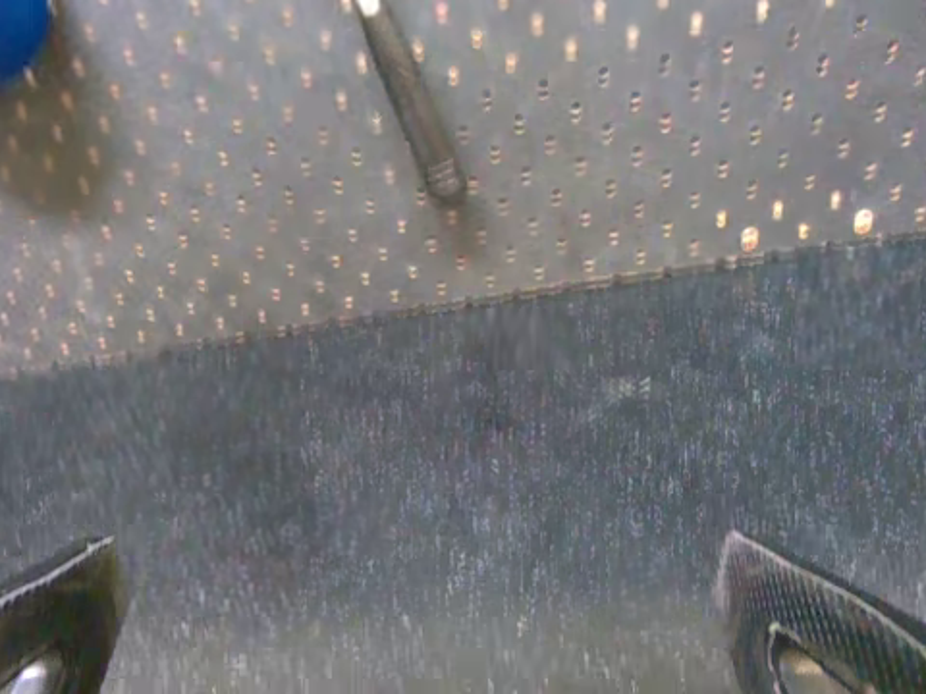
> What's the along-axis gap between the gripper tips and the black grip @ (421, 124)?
roughly 23.0 centimetres
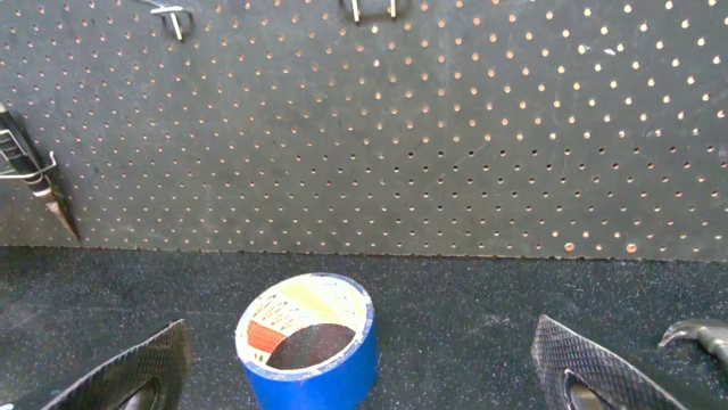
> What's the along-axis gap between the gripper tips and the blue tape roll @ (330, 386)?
roughly 6.7 centimetres
